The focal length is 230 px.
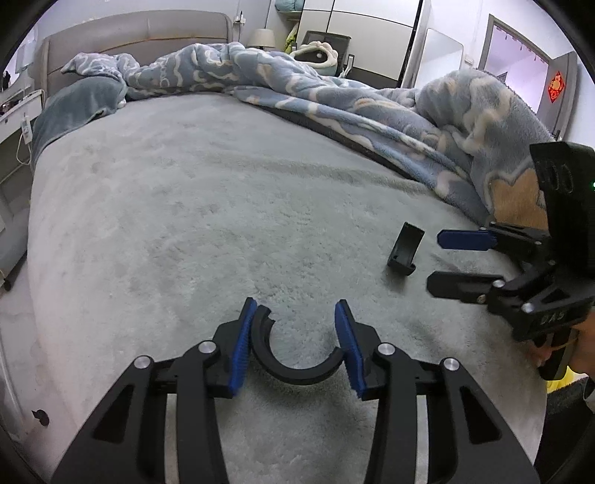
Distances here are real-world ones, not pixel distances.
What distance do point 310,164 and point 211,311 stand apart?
0.704 ft

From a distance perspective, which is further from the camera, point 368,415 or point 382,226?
point 382,226

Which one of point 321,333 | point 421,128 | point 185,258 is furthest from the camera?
point 421,128

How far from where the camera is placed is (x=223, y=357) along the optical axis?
7.5 cm

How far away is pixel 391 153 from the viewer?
0.31 m

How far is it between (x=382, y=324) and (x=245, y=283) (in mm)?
93

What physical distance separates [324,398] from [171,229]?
162 millimetres

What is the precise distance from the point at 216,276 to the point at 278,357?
0.07m

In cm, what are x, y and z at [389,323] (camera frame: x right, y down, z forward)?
(6.2, 5.1, 13.6)

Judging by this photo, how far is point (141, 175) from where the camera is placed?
8.53 inches

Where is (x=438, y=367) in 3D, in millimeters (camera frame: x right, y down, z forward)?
(56, 47, 67)

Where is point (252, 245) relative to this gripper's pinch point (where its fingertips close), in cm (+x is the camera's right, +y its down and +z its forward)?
(-3.2, -3.6, 3.7)

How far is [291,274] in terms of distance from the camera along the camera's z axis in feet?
0.50

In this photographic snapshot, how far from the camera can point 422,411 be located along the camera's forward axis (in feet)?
0.30

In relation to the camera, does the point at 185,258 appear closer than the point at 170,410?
No

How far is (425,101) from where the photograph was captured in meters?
0.30

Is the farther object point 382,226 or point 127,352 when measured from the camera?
point 382,226

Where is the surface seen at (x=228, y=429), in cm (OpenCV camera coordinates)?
(-3.2, 8.8, 8.0)

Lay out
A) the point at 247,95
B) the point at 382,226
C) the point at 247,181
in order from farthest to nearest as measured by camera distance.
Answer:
the point at 247,95
the point at 247,181
the point at 382,226

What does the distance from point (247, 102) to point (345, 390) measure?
0.66 meters

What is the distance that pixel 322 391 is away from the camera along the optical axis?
10.2cm

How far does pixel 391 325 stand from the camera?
13.6 cm

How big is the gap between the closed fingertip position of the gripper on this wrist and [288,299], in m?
0.01

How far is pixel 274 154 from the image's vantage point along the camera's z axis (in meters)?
0.29

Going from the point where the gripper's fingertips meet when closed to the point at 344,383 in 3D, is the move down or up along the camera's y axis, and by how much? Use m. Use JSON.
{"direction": "down", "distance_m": 0.039}

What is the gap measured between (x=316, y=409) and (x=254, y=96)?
0.63 metres

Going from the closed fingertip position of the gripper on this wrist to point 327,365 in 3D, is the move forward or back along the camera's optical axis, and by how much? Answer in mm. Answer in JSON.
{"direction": "back", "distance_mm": 41}
